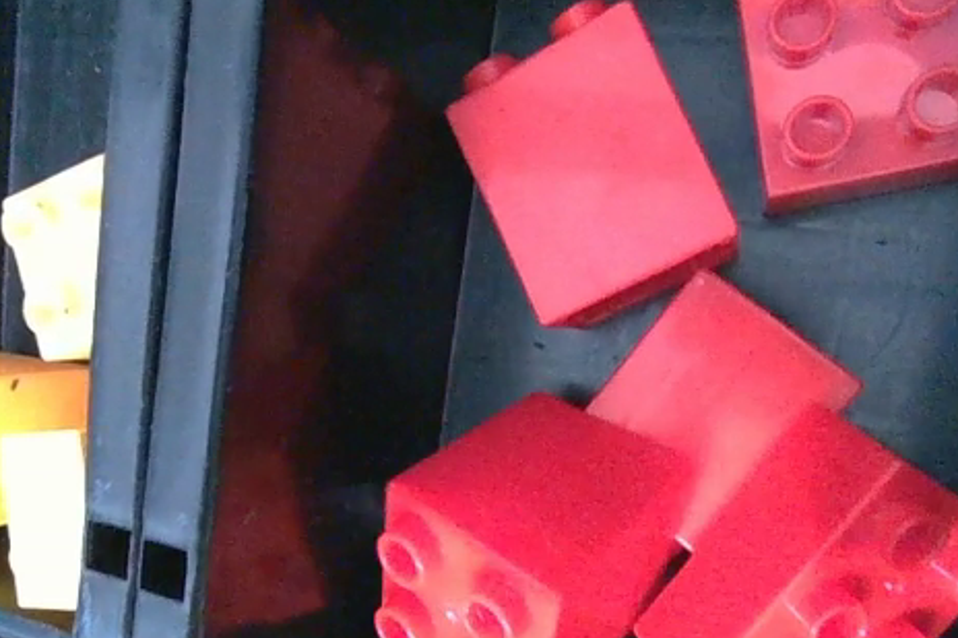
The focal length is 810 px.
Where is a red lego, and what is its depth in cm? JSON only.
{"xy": [579, 145], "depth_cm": 12.1}
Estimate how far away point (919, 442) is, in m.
0.14
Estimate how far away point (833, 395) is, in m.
0.12
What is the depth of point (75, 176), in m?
0.14
